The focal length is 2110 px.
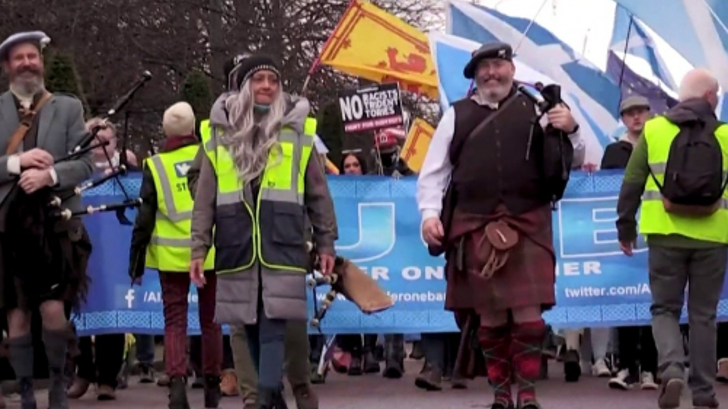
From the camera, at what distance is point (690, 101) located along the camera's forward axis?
11.9 metres

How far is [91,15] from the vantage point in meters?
26.1

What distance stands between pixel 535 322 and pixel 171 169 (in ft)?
11.9

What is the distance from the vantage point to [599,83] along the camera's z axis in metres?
19.7

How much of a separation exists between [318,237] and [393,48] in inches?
456

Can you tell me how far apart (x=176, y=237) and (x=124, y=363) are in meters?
3.89

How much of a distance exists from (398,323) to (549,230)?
4.97m

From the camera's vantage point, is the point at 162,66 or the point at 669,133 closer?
the point at 669,133

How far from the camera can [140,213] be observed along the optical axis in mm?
13248

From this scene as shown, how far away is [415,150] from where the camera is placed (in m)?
20.1

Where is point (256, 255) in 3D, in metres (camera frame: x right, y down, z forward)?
(-0.49, 0.24, 9.76)

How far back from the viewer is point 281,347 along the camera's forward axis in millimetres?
9811

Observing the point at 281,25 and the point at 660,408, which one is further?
the point at 281,25

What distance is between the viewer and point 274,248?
9753 millimetres

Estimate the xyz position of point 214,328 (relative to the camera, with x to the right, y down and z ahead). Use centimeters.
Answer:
(-92, 76, 1299)

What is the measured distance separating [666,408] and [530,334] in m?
1.56

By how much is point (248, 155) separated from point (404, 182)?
5821mm

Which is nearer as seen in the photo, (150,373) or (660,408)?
(660,408)

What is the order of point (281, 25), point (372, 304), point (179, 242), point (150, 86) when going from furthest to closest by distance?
point (281, 25) → point (150, 86) → point (179, 242) → point (372, 304)

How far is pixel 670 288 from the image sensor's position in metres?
11.8

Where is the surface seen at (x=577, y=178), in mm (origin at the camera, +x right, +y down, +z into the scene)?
(1566, -192, 15449)

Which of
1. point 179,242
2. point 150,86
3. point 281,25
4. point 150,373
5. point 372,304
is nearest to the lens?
point 372,304

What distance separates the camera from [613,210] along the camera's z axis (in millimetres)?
15243
